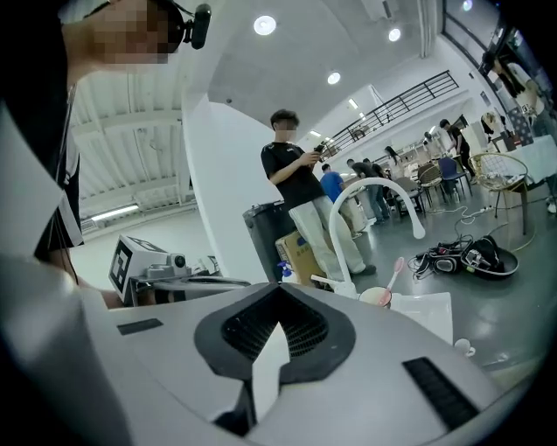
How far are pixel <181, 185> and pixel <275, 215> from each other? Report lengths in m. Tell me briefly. Straight line: 2.52 meters.
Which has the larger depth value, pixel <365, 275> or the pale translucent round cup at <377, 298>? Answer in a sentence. Pixel <365, 275> is further away.
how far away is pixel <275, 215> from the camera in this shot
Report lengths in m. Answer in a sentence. I'd say 1.32 meters.
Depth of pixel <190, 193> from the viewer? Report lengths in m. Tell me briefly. About 3.00 meters from the camera.
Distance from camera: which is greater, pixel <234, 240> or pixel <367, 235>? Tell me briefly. Probably pixel <367, 235>.
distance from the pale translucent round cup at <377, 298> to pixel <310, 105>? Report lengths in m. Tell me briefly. Estimated: 6.96 meters.
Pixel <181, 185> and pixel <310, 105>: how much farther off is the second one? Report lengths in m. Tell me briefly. Approximately 2.06 meters.
